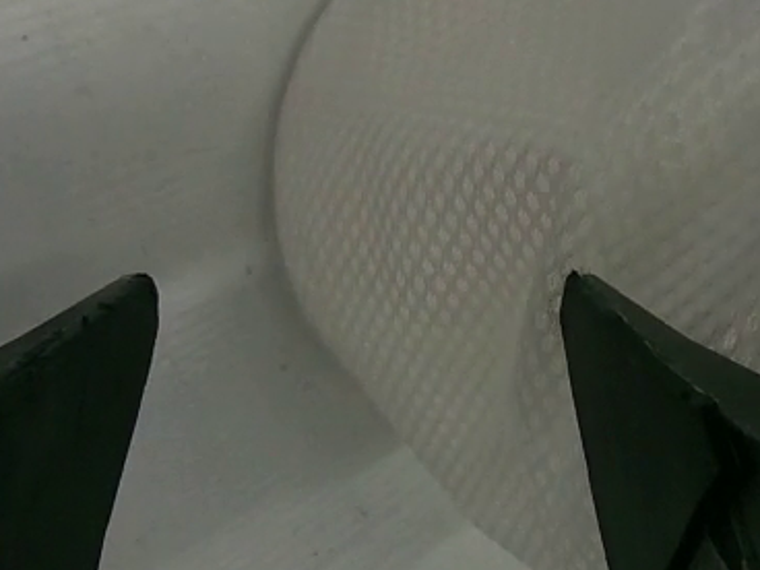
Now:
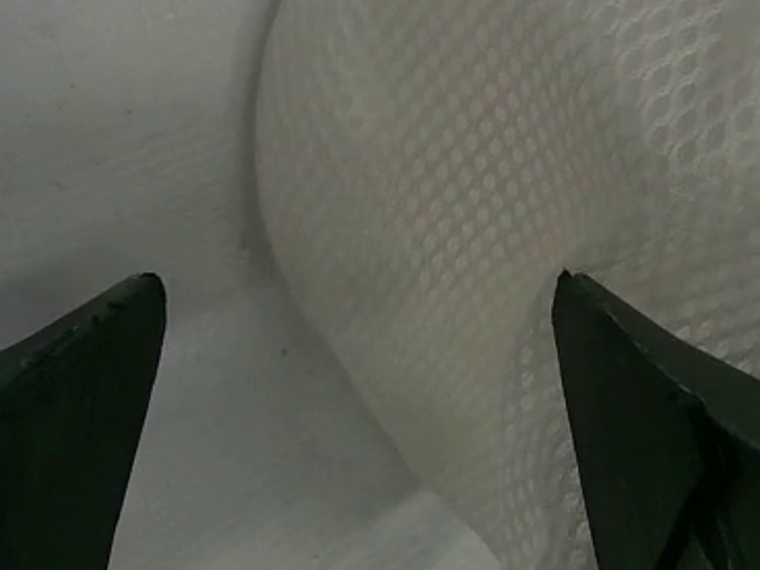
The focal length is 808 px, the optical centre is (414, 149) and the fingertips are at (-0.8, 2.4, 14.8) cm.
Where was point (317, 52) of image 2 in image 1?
[326, 111]
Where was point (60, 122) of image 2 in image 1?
[96, 168]
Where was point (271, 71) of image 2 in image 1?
[287, 126]
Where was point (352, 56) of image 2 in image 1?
[357, 114]
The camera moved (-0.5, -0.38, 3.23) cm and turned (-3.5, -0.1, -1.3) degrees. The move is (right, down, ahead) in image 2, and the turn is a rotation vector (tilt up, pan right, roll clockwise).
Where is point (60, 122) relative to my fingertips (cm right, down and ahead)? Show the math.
Match in image 1: (96, 168)
Lens distortion: small
Corrected for the turn = (96, 168) rotated by (3.5, 0.1, 1.3) degrees = (98, 111)
Shift in x = 98 − 60 = 38 px
Pixels from centre = 98 − 414 = -316 px
Depth = (focal length × move right − pixels from centre × move ahead) ÷ shift = (808 × (-0.5) − (-316) × 3.23) ÷ 38 = (-404 − (-1020.68)) ÷ 38 = 616.68 ÷ 38 = 16.2 cm
Right of the camera = (x − centre x) × depth ÷ focal length = (60 − 414) × 16.2 ÷ 808 = -7.1 cm
Down from the camera = (y − centre y) × depth ÷ focal length = (122 − 149) × 16.2 ÷ 808 = -0.5 cm
Offset = (right, down, depth) − fingertips = (-7.1, -0.5, 16.2) − (-0.8, 2.4, 14.8) = (-6.3, -2.9, 1.4) cm
Would closing now pinch that exact spot? no
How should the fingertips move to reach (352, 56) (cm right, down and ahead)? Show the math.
Match in image 1: (357, 114)
Lens distortion: small
Corrected for the turn = (357, 114) rotated by (3.5, 0.1, 1.3) degrees = (360, 63)
Shift in x = 360 − 352 = 8 px, too small to triangulate
Estimated depth ≈ 17.5 cm
Right of the camera = (x − centre x) × depth ÷ focal length = (352 − 414) × 17.5 ÷ 808 = -1.3 cm
Down from the camera = (y − centre y) × depth ÷ focal length = (56 − 149) × 17.5 ÷ 808 = -2.0 cm
Offset = (right, down, depth) − fingertips = (-1.3, -2.0, 17.5) − (-0.8, 2.4, 14.8) = (-0.5, -4.4, 2.7) cm
Would closing now pinch that exact spot? no
